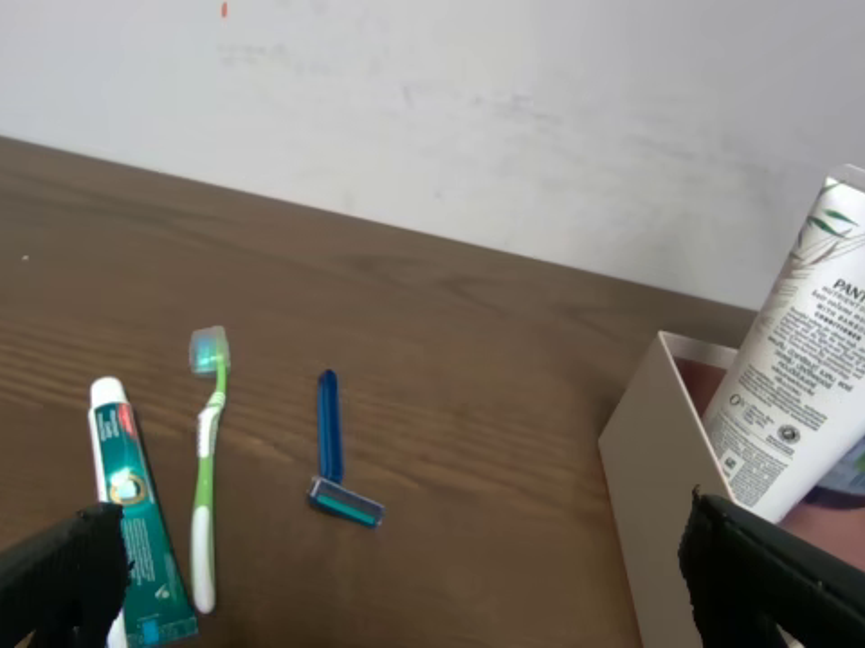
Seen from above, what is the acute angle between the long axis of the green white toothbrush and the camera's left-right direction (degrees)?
70 degrees.

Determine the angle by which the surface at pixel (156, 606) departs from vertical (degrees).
73 degrees.

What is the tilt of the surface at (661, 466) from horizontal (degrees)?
89 degrees.

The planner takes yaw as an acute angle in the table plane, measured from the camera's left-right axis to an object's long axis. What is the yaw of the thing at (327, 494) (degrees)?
67 degrees.

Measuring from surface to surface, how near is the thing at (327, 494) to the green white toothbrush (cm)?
4.5 centimetres.

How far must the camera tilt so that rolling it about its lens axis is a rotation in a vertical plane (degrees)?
31 degrees.

